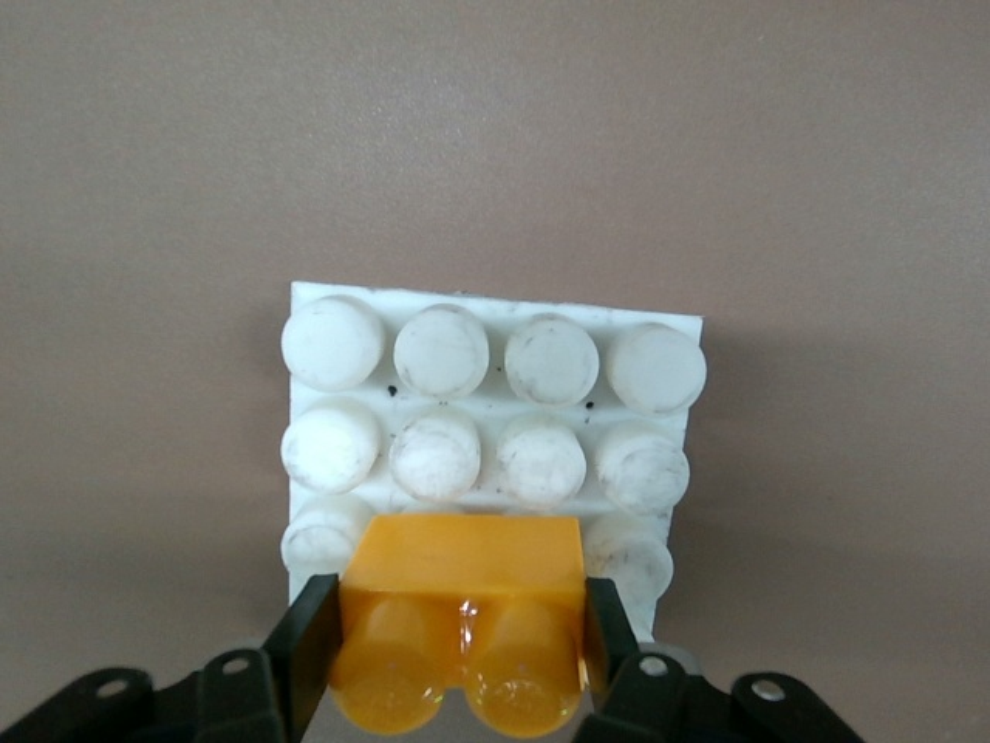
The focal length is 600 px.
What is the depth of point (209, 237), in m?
0.183
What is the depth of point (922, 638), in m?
0.223
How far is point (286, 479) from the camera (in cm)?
20.2
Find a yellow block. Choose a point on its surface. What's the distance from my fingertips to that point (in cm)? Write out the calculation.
Where the fingertips would meet: at (462, 605), depth ≈ 16.4 cm
Yellow block: at (469, 602), depth ≈ 14.2 cm
Ahead = object depth − fingertip depth = 14.2 − 16.4 = -2.2 cm
Right of the fingertips ≈ 0.3 cm
Down from the fingertips ≈ -0.9 cm
Total distance = √(ahead² + right² + down²) = √((-2.2)² + 0.3² + (-0.9)²) = 2.4 cm
